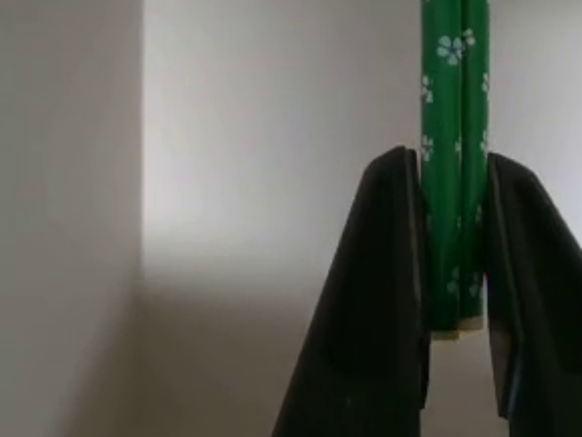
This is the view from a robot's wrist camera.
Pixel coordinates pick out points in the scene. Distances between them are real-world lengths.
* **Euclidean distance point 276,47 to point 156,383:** 14.9cm
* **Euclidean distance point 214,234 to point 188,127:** 4.1cm
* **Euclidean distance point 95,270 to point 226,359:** 6.9cm
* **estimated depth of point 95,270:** 22.3cm
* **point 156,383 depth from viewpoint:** 27.9cm
